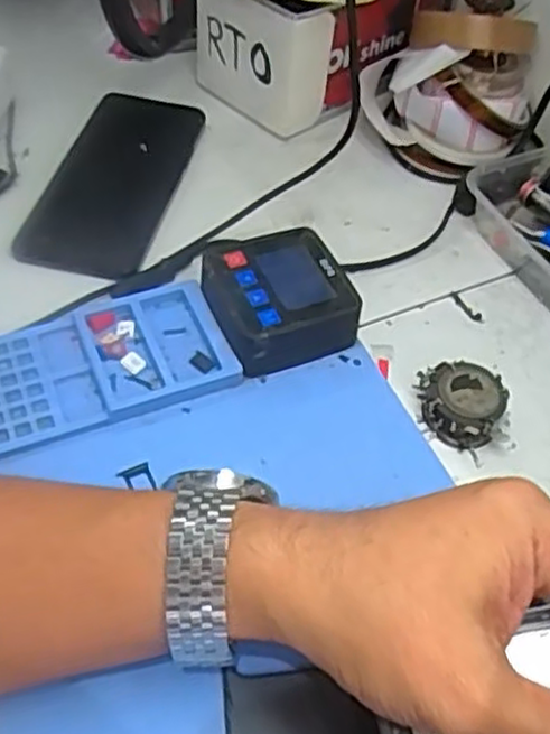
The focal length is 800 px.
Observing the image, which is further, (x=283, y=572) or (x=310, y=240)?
(x=310, y=240)

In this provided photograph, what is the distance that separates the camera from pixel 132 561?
27.7 centimetres

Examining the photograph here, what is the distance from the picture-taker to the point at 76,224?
479 millimetres

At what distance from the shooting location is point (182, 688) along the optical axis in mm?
315

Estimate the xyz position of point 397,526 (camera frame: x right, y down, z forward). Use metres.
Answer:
(0.041, 0.052, 0.269)

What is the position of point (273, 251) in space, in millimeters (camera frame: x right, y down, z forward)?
(-1, -62, 427)

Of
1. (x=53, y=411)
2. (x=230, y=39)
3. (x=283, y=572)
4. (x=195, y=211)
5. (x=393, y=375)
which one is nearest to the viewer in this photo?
(x=283, y=572)

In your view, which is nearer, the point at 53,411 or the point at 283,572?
the point at 283,572

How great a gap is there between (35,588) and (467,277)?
1.028ft

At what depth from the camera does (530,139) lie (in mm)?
534

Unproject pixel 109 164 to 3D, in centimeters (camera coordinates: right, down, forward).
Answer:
(-10.7, -13.1, 51.0)

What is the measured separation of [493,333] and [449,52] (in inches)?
7.38

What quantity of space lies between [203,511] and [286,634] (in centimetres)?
5.0

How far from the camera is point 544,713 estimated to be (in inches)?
9.99

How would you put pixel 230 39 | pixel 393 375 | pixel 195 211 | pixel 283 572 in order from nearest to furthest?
pixel 283 572 < pixel 393 375 < pixel 195 211 < pixel 230 39

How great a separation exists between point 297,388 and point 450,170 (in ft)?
0.725

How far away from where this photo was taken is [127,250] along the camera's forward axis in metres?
0.456

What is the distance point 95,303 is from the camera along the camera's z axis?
0.427m

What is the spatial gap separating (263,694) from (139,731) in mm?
48

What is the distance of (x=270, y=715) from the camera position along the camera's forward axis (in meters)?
0.313

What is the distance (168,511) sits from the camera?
28.5 centimetres

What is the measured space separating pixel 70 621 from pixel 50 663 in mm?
22
